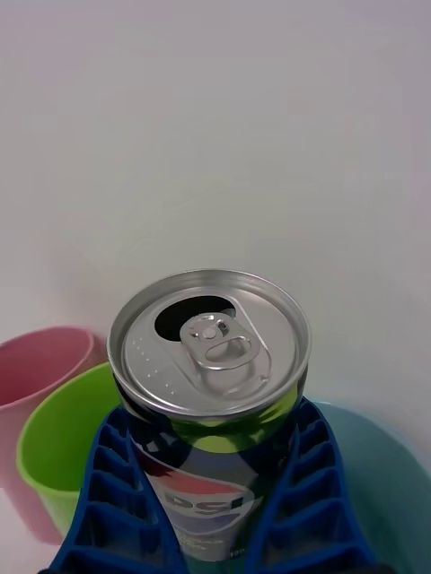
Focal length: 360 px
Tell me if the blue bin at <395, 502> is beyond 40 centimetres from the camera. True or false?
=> False
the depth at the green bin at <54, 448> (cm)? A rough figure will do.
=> Looks like 33 centimetres.
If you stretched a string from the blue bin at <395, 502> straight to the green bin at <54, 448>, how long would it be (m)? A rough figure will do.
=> About 0.29 metres.
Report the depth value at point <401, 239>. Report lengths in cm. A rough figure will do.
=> It's about 20 centimetres away.
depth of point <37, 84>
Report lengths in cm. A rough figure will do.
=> Roughly 32 centimetres from the viewpoint.
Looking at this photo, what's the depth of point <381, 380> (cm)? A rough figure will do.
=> Looks like 25 centimetres.
